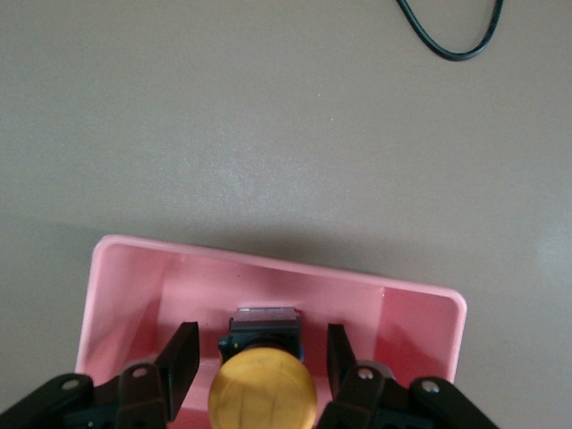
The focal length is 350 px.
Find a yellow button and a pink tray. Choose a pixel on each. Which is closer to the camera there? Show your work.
Yellow button: at (263, 388), depth ≈ 11.8 cm
Pink tray: at (149, 285), depth ≈ 17.4 cm
Compare the depths: 11.8 < 17.4
Closer: yellow button
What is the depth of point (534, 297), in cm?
21.0
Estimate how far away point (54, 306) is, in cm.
19.3
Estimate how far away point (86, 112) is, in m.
0.195
